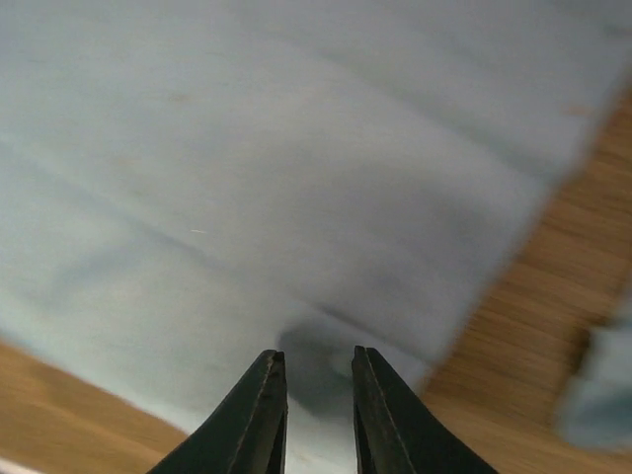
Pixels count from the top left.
Q1. In this image, which is closer: the point at x=525, y=439 or the point at x=375, y=388? Reply in plain English.
A1. The point at x=375, y=388, by the look of it.

Q2. The point at x=13, y=215 is less than 2 inches from camera, true? (Y/N)
A2. N

Q3. Can you tell how far the point at x=120, y=45 is from the camera, in inches? Reply in plain English.
A3. Approximately 3.4 inches.

Q4. What distance is the point at x=134, y=45 from the camera at, in inches? Reply in plain English.
A4. Depth: 3.4 inches.

Q5. What depth would a depth sensor at the camera report for the point at x=155, y=300, in inches? Reply in plain English.
A5. Maybe 3.9 inches.

Q6. From where this photo was taken, how far away is the point at x=514, y=63, in inches? Reply in plain English.
A6. Estimated at 3.1 inches.

